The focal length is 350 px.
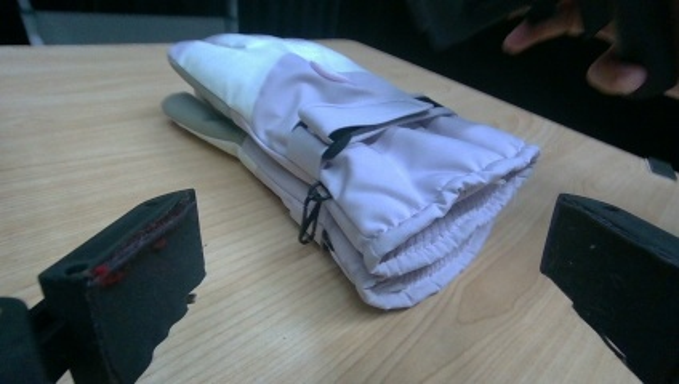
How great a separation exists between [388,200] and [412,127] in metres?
0.052

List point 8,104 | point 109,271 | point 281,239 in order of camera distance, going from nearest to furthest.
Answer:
point 109,271, point 281,239, point 8,104

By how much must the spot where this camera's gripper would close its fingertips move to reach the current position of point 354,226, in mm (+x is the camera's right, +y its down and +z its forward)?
(-3, 7, 30)

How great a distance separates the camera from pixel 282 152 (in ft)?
0.599

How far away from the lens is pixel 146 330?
6.6 cm

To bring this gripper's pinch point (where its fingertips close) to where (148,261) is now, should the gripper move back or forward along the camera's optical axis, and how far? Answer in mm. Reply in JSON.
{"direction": "back", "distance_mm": 48}

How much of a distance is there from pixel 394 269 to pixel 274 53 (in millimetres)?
149

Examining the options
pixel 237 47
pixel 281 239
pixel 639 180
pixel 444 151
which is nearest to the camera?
pixel 444 151

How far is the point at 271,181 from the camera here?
20.6 centimetres

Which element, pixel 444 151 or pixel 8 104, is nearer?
pixel 444 151

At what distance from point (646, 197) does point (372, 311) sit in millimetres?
299

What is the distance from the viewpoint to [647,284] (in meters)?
0.064

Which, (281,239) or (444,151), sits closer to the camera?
(444,151)

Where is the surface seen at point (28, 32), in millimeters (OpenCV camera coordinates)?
(-539, -276, 598)

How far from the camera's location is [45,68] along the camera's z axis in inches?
12.83

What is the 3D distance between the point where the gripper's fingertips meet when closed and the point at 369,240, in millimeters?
27

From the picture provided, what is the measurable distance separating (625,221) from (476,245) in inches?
5.26

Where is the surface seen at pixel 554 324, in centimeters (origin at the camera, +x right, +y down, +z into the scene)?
(10.7, 6.6, 17.2)

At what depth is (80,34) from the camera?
2.164ft

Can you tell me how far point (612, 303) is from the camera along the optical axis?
0.071 m

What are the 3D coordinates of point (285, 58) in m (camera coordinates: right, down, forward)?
(-0.031, -0.078, 0.202)

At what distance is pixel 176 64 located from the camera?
0.241 meters

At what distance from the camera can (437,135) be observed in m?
0.177

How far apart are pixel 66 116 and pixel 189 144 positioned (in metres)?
0.098

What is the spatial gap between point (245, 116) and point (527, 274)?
18.5cm

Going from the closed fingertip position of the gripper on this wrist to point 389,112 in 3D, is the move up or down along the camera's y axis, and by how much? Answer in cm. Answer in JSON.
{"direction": "up", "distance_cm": 4.7}
